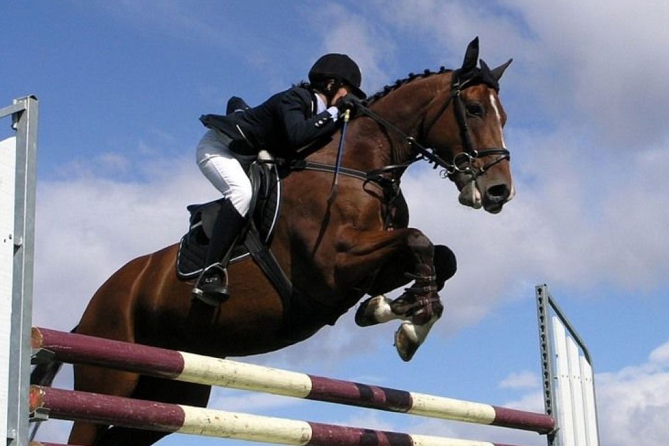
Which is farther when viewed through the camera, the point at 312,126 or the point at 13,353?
the point at 312,126

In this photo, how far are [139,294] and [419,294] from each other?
1.75 m

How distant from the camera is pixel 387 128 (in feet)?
19.2

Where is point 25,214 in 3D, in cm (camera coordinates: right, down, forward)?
(-102, -3, 376)

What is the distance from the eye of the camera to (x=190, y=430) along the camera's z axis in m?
4.26

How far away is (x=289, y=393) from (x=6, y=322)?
1.41 metres

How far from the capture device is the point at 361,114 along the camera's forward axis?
592 centimetres

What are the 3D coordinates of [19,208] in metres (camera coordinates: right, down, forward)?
(-1.04, -0.05, 3.77)

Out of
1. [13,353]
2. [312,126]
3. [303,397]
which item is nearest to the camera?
[13,353]

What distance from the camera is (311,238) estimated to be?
5514mm

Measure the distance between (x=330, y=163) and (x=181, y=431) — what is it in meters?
1.94

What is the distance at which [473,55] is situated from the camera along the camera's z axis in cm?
583

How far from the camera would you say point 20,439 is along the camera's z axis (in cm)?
358

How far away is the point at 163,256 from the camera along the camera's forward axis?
6093 millimetres

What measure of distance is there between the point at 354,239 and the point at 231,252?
699 mm

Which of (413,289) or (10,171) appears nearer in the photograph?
(10,171)

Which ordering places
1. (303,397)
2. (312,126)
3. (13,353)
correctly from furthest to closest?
(312,126) > (303,397) > (13,353)

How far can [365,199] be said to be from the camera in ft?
18.2

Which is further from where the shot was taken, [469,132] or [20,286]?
[469,132]

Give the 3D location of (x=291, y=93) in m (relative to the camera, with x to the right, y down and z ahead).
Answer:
(-0.22, -0.66, 5.76)

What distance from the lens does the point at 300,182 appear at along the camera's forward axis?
5.72 metres

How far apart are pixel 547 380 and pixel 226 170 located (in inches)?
87.2

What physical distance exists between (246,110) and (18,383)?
2.65 m
